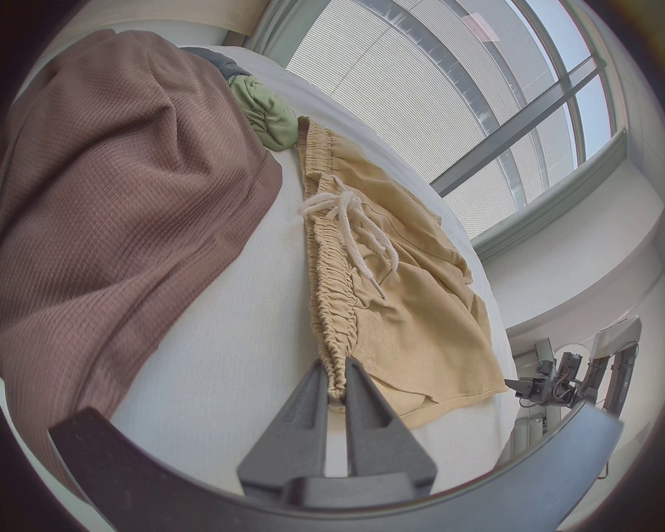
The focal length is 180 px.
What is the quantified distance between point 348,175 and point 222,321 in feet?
0.570

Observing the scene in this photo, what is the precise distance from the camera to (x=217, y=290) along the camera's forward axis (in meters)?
0.088

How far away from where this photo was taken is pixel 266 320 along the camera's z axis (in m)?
0.098

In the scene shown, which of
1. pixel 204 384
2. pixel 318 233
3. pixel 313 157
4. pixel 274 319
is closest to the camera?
pixel 204 384

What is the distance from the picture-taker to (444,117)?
861 millimetres

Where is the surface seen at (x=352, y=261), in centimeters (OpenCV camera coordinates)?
(1.5, -0.4, 13.5)

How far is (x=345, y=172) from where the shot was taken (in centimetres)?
17.8

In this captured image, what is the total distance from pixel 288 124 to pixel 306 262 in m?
0.178

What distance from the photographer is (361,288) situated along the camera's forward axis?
126 mm

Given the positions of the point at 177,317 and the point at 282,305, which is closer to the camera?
the point at 177,317

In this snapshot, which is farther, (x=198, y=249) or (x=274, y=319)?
(x=274, y=319)

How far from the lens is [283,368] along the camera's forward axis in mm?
90

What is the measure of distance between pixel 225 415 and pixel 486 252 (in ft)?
7.197

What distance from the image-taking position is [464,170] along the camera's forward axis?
1.062 metres

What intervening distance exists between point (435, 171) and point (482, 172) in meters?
0.378

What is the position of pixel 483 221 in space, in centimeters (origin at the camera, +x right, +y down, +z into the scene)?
(144.5, -43.4, 137.6)

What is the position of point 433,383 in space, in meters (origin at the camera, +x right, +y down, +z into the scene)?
(0.102, 0.118, 0.146)

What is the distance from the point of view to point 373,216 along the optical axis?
0.568 ft

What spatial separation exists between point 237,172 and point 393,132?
1.316 metres

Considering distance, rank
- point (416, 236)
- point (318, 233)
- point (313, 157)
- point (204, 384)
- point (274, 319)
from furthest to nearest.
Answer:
point (416, 236) → point (313, 157) → point (318, 233) → point (274, 319) → point (204, 384)

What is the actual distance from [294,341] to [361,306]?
4.9 cm

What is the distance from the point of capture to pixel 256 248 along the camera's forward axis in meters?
0.116

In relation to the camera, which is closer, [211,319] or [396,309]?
[211,319]
